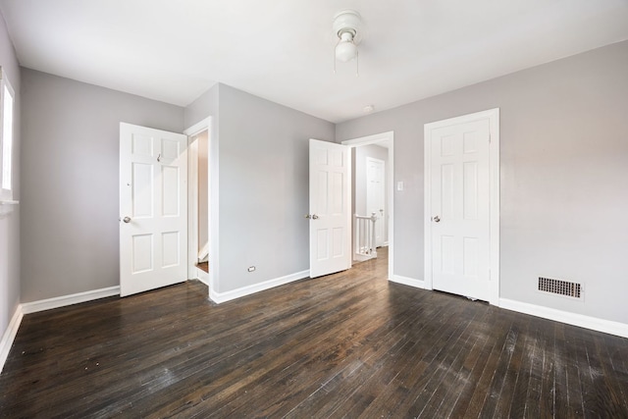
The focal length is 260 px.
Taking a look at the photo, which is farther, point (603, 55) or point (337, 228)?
point (337, 228)

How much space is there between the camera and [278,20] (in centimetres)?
193

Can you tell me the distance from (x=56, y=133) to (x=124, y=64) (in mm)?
1121

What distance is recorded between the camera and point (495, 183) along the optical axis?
9.29 feet

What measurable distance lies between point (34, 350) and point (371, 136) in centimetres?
423

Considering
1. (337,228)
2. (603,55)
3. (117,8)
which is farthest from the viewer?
(337,228)

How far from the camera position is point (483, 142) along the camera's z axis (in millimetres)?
2904

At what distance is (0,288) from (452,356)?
134 inches

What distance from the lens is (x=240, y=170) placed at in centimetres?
313

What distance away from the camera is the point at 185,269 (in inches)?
142

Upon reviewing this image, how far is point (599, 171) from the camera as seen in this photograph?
2297 mm

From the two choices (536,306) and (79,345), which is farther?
(536,306)

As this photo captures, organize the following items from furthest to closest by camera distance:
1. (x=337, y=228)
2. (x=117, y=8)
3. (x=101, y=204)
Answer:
(x=337, y=228) → (x=101, y=204) → (x=117, y=8)

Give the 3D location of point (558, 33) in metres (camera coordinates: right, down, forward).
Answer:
(1.99, -1.43, 2.08)

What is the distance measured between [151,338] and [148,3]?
2.57 metres

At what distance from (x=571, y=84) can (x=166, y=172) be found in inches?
178

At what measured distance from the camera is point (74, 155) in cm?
287

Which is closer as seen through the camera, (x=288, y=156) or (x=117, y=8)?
(x=117, y=8)

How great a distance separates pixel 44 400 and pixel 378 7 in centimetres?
326

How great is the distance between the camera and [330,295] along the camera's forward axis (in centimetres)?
315

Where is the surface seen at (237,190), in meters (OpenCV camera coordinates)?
(-0.92, -0.23, 3.11)

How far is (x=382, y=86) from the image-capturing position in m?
3.04

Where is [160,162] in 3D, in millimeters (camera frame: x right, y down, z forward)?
(-1987, -610, 3318)
